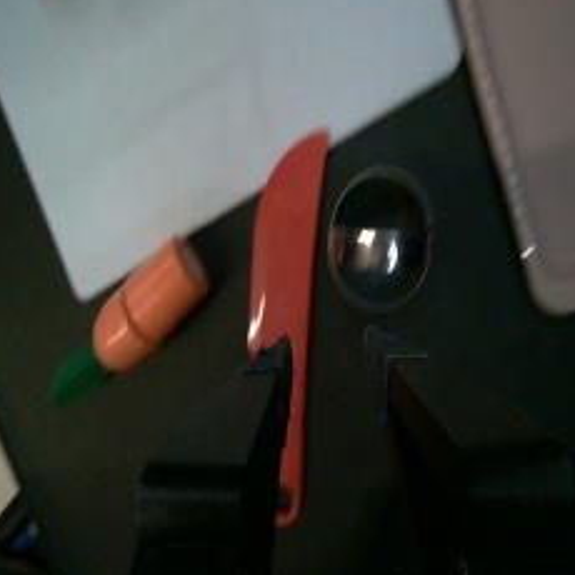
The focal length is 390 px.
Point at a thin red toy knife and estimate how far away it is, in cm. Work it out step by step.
Location: (291, 198)
Edge pixels: (250, 325), (309, 329)
Size in pixels = √((309 - 250)² + (329 - 325)²) = 59 px
Actual size ≈ 3.8 cm
Depth = focal length × actual size / size in pixels = 390 × 3.8 / 59 = 25.1 cm
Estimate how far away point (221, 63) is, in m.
0.231
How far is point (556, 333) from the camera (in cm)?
23.0
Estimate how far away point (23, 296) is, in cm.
27.6
